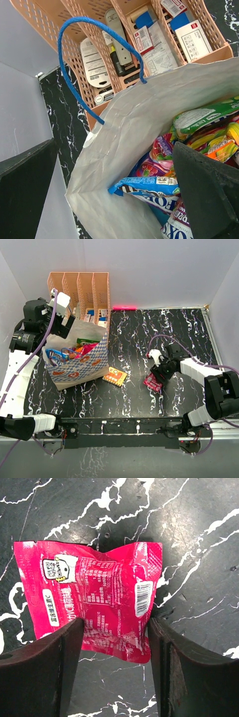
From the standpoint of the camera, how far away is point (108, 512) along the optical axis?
0.408 feet

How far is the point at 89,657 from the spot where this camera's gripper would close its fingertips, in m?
0.046

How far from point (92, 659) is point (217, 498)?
0.150m

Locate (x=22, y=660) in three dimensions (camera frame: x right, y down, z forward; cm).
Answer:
(-3.3, 2.1, 6.6)

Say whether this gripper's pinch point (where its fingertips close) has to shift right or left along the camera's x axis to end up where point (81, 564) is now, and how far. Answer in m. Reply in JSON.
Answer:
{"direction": "left", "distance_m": 0.022}

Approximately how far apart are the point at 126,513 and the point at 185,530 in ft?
0.128

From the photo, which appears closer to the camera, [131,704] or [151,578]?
[151,578]

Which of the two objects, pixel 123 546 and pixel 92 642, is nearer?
pixel 123 546

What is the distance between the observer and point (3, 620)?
16.2 cm

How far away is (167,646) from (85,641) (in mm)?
78

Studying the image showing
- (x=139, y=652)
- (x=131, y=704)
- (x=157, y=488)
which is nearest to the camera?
(x=157, y=488)

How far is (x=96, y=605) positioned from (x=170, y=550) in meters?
0.062

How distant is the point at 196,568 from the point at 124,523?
57 millimetres

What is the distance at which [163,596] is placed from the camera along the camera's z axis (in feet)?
0.468

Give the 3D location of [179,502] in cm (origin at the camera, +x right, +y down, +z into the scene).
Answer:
(3.7, -5.8, 11.9)

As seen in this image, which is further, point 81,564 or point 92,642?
point 92,642

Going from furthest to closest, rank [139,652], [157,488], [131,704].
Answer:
[131,704] → [139,652] → [157,488]

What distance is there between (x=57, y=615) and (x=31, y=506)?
75 millimetres

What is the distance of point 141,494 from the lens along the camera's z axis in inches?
4.68

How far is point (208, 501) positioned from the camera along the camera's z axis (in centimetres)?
11.7

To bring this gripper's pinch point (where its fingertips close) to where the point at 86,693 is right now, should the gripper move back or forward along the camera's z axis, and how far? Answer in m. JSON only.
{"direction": "forward", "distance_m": 0.037}

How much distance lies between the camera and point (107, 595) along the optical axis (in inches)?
4.97

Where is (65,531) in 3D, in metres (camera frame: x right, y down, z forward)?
(-0.035, -0.043, 0.131)

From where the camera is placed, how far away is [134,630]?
13.2cm

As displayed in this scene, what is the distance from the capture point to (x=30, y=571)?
0.137 m

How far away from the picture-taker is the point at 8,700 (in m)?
0.055

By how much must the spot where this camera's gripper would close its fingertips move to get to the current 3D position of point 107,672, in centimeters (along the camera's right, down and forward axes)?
(-0.8, 4.9, 2.5)
